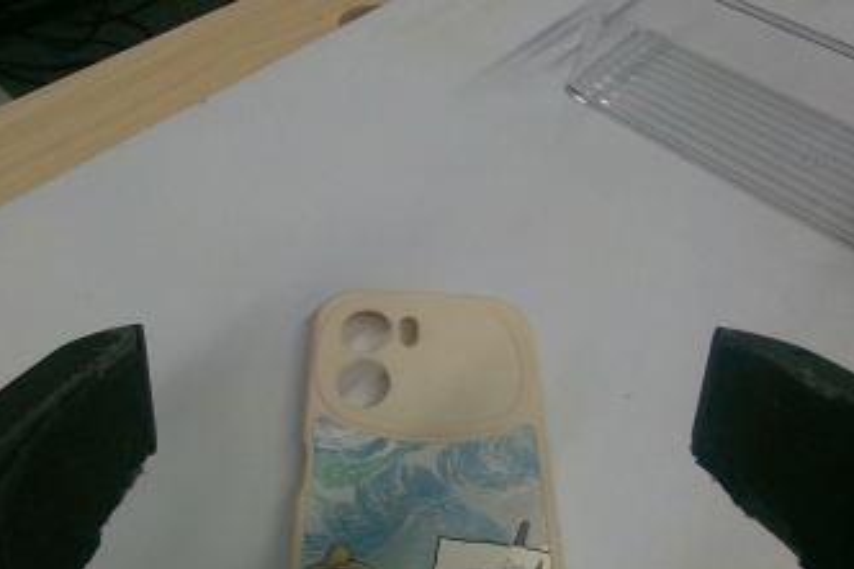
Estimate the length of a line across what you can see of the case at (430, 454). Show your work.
Real size ≈ 8.2 cm
Endpoints: (304, 454), (549, 454)
Size in pixels = 549 − 304 = 245 px
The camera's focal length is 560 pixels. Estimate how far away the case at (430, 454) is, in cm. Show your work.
Distance from the camera = focal length × real size / size in pixels = 560 × 8.2 / 245 = 18.7 cm
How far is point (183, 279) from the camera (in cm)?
22.9
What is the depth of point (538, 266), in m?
0.243
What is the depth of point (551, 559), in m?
0.170
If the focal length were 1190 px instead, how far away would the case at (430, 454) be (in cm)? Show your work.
Distance from the camera = focal length × real size / size in pixels = 1190 × 8.2 / 245 = 39.8 cm
